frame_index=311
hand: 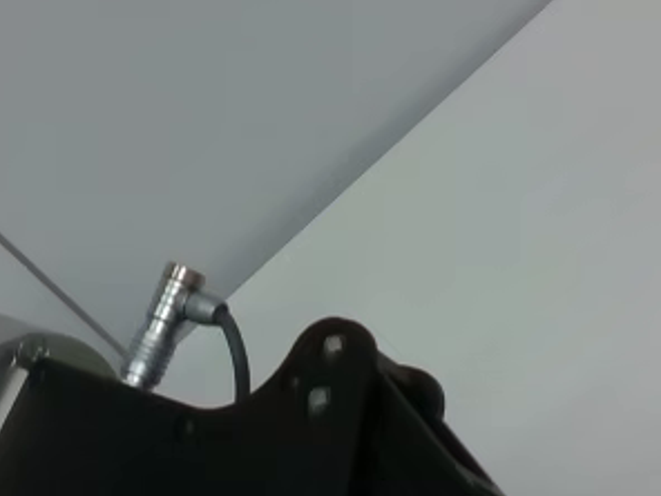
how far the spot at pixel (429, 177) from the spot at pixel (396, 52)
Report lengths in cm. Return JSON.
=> {"answer_cm": 8.1}
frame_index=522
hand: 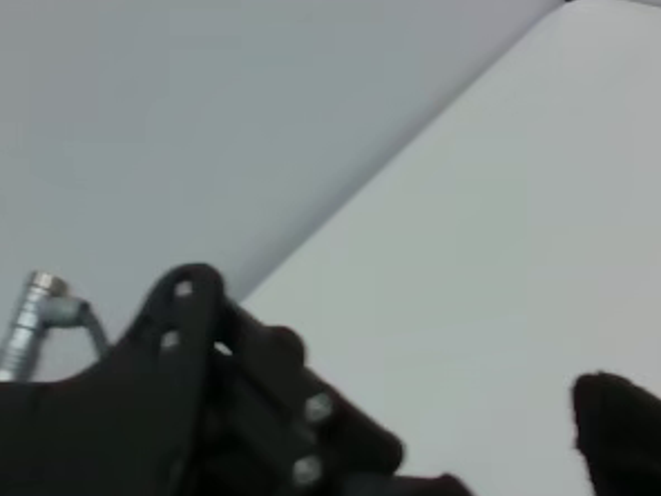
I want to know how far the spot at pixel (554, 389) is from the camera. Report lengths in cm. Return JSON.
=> {"answer_cm": 54.5}
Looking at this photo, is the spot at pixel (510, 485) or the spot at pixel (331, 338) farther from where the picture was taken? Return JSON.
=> {"answer": "spot at pixel (331, 338)"}
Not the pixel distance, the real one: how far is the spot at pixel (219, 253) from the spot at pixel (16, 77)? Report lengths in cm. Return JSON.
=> {"answer_cm": 15.1}
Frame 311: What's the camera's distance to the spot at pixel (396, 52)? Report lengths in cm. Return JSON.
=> {"answer_cm": 73.4}
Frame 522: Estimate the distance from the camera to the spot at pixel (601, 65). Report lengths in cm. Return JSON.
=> {"answer_cm": 69.8}
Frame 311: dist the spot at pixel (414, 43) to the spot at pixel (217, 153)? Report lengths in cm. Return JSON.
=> {"answer_cm": 12.3}
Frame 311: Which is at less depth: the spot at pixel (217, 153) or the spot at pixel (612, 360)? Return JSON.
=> {"answer": "spot at pixel (612, 360)"}
